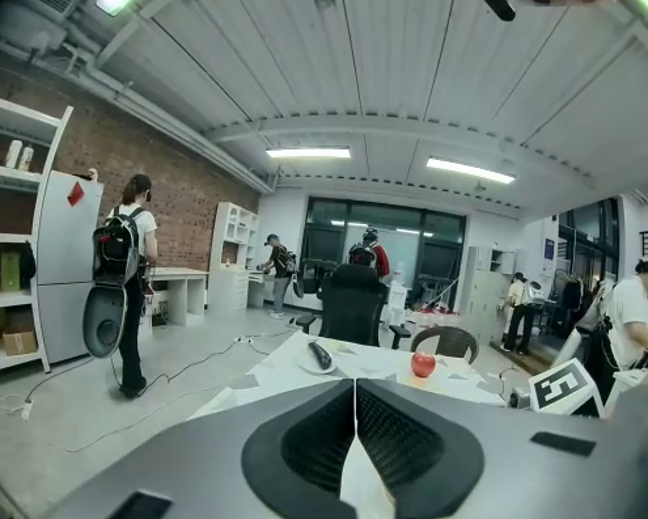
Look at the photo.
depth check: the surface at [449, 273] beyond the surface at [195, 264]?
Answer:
yes
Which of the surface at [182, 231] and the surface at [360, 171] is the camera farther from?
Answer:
the surface at [360, 171]
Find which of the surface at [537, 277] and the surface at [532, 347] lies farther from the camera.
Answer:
the surface at [537, 277]
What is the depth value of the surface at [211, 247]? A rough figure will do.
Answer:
11 feet
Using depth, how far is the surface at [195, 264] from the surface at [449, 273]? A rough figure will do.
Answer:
16 feet
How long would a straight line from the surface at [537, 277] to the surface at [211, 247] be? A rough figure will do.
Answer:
22 feet
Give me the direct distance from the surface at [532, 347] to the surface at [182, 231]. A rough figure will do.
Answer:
20 feet
